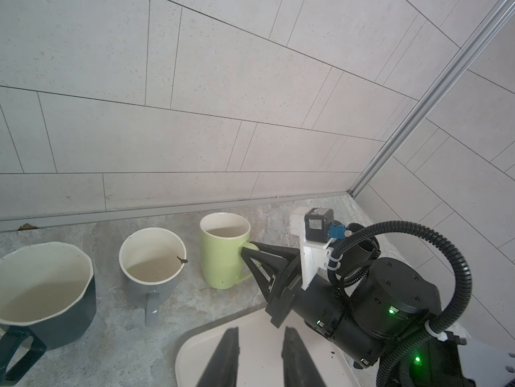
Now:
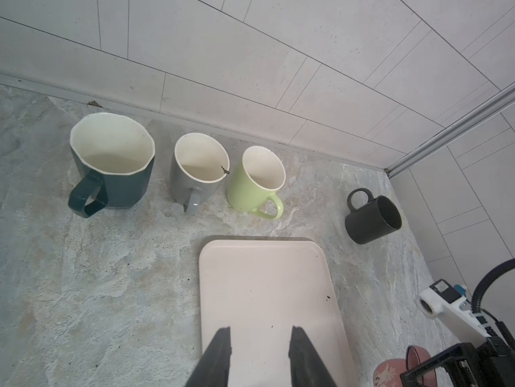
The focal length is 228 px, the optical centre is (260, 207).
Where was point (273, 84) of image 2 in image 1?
[217, 151]
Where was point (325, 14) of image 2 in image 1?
[246, 83]
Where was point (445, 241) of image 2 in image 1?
[425, 243]
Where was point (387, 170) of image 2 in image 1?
[349, 191]
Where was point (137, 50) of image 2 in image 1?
[64, 161]
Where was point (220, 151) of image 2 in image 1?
[173, 238]
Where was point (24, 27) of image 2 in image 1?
out of view
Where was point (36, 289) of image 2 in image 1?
out of view
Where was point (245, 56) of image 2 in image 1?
[181, 135]
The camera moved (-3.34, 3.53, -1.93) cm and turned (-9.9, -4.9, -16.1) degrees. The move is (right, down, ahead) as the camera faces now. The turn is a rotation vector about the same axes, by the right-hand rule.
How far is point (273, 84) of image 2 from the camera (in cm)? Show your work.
Same point in image 1: (217, 151)
Lens distortion: small, but non-square pixels can throw off triangulation
Estimated depth ≈ 47.6 cm
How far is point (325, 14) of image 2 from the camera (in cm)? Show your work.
Same point in image 1: (246, 83)
Lens distortion: small, but non-square pixels can throw off triangulation
Estimated depth ≈ 37.9 cm
